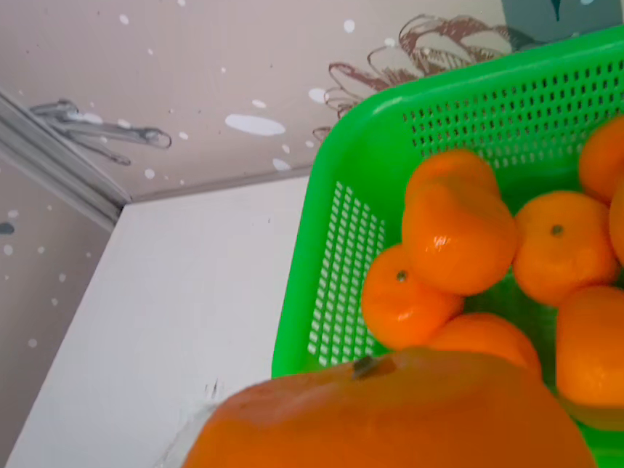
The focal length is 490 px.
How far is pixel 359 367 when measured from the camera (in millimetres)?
91

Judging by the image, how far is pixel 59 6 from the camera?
0.481 metres

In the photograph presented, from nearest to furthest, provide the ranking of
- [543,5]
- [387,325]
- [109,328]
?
[387,325] < [543,5] < [109,328]

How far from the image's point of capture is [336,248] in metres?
0.366

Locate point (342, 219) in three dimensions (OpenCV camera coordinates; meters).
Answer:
(0.027, -0.011, 0.377)

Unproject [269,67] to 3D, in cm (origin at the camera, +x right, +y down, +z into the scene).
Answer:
(-3.7, -15.1, 48.1)

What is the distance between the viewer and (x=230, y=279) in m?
0.513

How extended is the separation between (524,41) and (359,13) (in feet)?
0.461

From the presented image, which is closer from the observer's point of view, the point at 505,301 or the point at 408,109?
the point at 505,301

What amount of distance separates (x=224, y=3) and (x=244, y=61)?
0.056m

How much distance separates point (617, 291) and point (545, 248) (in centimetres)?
5.0

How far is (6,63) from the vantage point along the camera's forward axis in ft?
1.833

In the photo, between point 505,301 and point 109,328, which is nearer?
point 505,301

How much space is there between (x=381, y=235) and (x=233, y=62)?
0.217 meters

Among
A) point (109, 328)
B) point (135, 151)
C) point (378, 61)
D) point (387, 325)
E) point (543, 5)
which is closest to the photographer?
point (387, 325)

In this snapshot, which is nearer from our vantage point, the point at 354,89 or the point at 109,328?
the point at 354,89

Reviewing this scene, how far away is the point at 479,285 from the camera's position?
294 millimetres

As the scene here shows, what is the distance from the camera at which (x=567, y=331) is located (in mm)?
255

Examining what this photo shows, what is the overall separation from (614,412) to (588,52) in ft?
0.720

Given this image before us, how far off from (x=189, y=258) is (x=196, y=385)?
143mm

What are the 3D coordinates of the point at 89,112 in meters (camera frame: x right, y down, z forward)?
(-0.244, -0.129, 0.595)

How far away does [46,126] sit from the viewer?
63.1 centimetres

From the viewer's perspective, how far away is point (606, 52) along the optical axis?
303 millimetres
